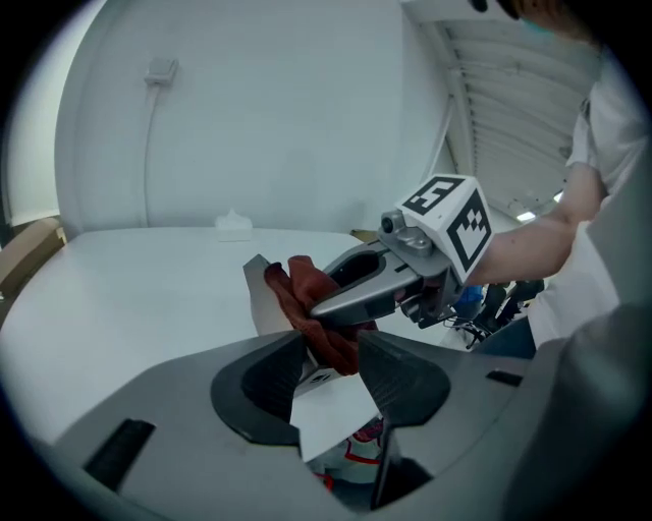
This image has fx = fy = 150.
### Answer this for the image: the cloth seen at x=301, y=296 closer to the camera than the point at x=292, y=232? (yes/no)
yes

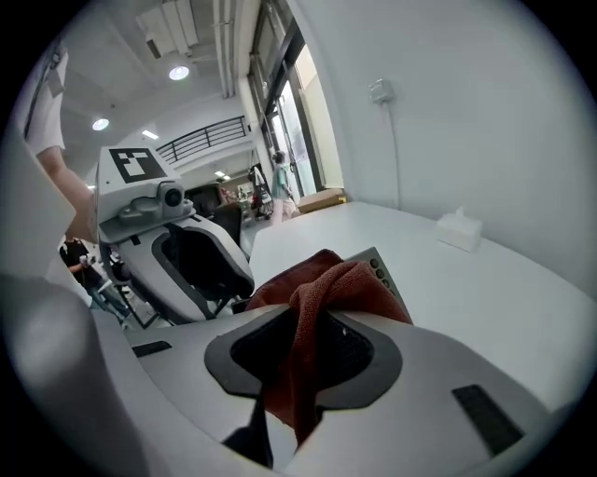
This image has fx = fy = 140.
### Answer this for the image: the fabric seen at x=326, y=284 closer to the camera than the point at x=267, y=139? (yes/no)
yes

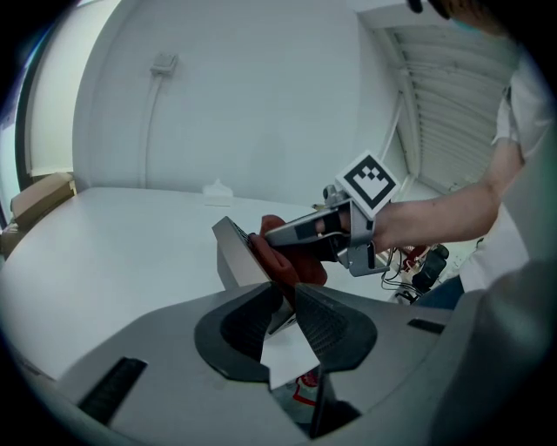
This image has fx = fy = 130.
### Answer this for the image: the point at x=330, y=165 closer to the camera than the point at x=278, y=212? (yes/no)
no

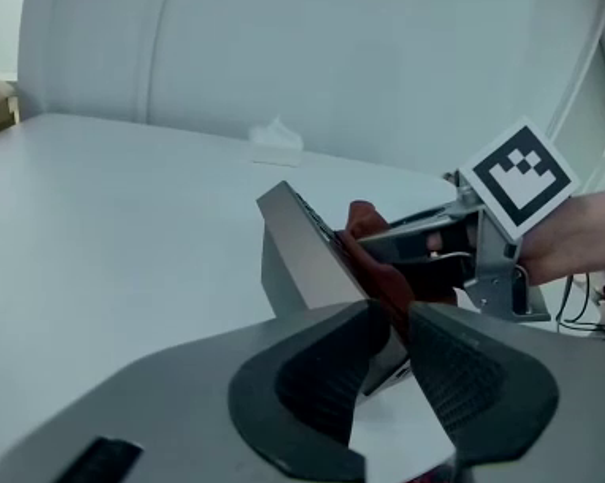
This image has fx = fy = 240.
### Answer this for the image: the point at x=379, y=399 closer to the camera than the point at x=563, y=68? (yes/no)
yes

